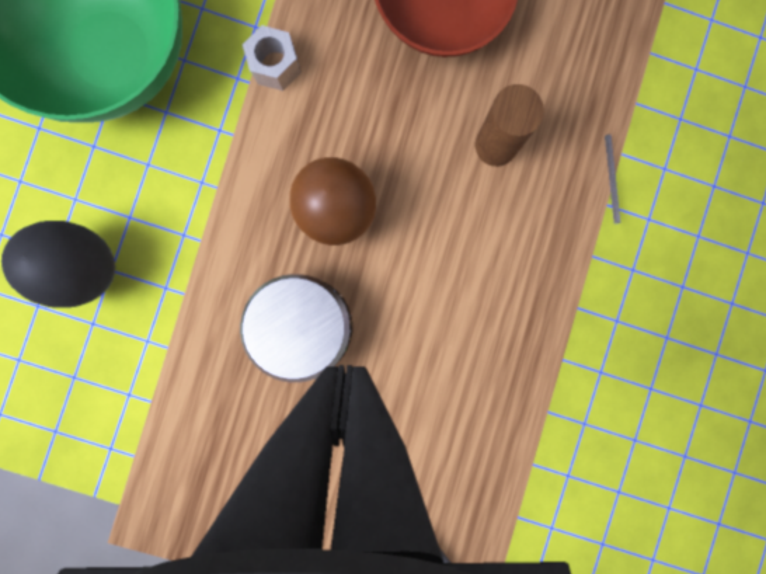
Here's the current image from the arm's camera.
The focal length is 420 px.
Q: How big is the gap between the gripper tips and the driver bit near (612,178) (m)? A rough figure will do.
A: 0.33 meters
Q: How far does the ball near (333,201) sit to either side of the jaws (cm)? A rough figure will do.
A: left 3 centimeters
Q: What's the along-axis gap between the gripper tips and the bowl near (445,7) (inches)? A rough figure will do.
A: 14 inches
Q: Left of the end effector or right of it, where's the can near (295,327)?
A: left
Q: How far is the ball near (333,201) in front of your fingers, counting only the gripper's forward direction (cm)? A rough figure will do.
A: 19 centimeters
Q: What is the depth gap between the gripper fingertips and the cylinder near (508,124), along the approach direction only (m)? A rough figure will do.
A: 0.23 meters
